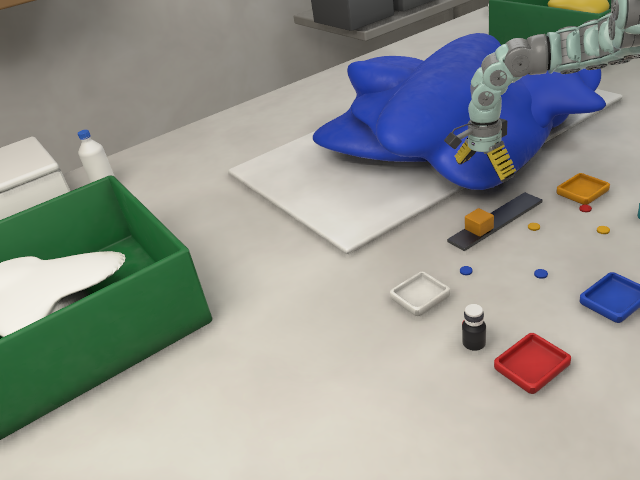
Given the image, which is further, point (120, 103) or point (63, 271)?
point (120, 103)

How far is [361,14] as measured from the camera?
9.318 feet

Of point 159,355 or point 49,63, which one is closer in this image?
point 159,355

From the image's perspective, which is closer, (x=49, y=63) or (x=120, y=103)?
(x=49, y=63)

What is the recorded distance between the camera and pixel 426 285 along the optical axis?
128.4 centimetres

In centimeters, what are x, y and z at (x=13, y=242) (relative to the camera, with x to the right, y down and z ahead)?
(-74.7, 0.6, 144.0)

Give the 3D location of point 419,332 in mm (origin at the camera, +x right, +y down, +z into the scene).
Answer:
(199, 185, 1184)

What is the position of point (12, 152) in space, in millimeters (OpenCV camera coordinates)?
(-983, -280, 1888)

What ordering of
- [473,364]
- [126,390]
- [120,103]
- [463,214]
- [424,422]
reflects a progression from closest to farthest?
[424,422] → [473,364] → [126,390] → [463,214] → [120,103]

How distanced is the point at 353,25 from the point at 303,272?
182.7 cm

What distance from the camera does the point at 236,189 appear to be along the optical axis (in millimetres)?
1778

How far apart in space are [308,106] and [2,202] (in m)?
1.085

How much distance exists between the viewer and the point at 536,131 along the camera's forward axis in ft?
5.293

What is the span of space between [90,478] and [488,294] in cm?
83.8

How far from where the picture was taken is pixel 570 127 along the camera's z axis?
1768mm

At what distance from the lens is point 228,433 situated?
3.452 feet

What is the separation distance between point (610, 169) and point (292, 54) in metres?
2.452

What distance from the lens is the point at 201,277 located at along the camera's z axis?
1.443m

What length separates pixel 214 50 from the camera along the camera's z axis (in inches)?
130.64

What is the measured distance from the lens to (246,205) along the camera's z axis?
169.2 centimetres

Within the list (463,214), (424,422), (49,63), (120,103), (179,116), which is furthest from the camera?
(179,116)

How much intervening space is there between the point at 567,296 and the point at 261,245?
2.403ft

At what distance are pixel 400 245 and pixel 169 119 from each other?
7.459 ft
